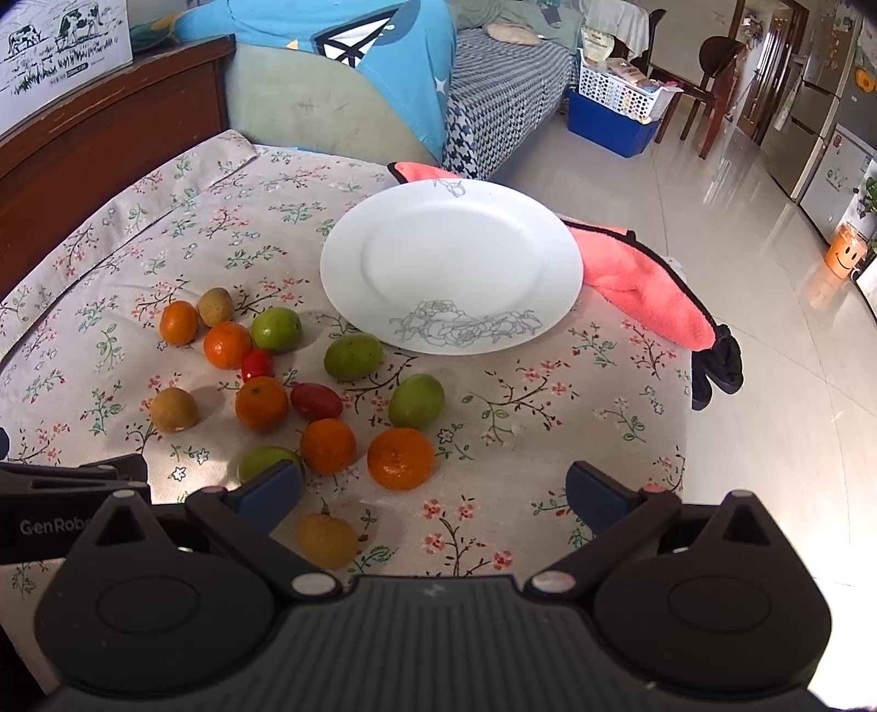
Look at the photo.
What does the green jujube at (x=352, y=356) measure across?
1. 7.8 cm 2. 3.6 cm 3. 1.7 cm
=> 2
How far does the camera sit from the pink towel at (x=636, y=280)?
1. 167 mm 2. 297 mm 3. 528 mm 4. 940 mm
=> 2
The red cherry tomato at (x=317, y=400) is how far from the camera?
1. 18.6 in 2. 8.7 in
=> 2
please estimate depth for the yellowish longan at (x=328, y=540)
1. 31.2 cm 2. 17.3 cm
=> 2
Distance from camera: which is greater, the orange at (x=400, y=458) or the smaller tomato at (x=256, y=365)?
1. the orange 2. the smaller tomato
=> 2
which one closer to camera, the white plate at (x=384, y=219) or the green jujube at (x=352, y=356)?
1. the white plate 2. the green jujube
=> 2
